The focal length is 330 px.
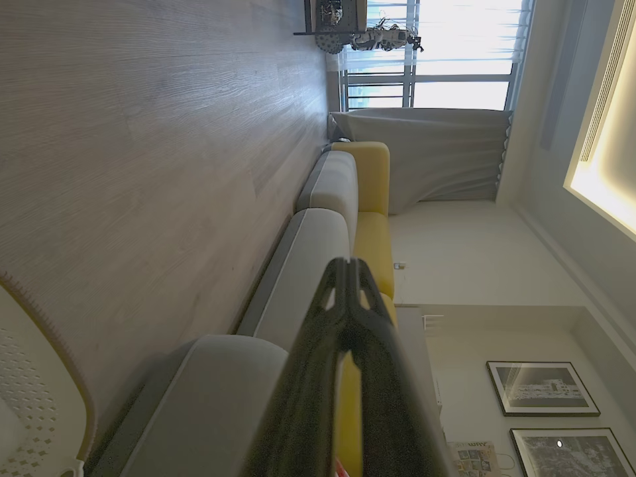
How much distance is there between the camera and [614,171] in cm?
254.9

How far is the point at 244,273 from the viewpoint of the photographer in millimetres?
1298

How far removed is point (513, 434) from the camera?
183.4 centimetres

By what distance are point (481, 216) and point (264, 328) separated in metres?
3.317

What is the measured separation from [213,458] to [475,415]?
198.6 centimetres

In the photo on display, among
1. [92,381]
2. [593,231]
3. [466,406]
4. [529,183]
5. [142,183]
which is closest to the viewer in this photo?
[92,381]

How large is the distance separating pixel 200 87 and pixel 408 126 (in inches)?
110.01

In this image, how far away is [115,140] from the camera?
0.658m

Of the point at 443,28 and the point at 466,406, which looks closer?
the point at 466,406

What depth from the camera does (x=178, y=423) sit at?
583 millimetres

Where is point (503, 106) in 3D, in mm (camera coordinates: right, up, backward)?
(2214, 1580, -3584)

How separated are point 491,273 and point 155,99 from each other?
2.798 metres

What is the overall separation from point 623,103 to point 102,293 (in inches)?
148.01

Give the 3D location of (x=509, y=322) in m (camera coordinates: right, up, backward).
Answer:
(1.546, -0.689, -2.472)

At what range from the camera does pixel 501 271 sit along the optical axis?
2.752 meters

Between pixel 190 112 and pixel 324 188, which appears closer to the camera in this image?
pixel 190 112

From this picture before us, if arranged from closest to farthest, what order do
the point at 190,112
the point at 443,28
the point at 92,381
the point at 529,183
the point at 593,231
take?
1. the point at 92,381
2. the point at 190,112
3. the point at 593,231
4. the point at 443,28
5. the point at 529,183

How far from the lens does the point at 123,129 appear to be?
676 millimetres

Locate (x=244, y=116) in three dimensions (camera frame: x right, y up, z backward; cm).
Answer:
(-28.1, 47.3, -127.1)

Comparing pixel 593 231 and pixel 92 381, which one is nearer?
pixel 92 381

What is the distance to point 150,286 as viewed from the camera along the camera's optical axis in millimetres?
772

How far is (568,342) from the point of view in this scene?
2386 mm

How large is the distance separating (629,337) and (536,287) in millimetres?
718
